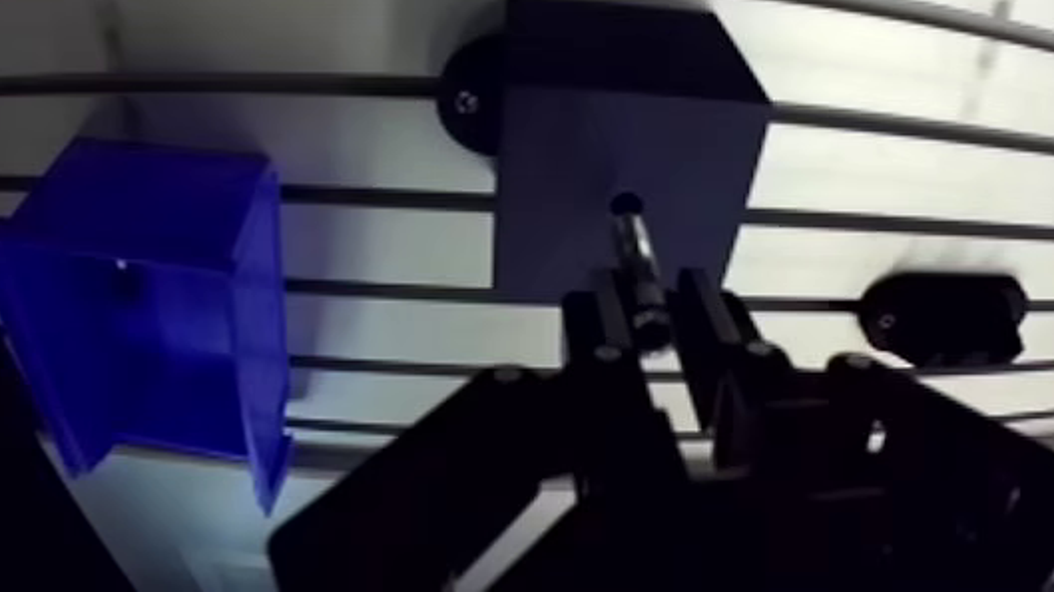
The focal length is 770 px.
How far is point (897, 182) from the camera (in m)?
0.30
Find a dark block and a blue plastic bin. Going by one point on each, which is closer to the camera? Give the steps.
Dark block: at (636, 104), depth ≈ 20.2 cm
Blue plastic bin: at (130, 260), depth ≈ 22.6 cm
Compare the depths: 20.2 < 22.6
Closer to the camera: dark block
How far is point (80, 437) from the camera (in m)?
0.30
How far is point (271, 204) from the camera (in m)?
0.29
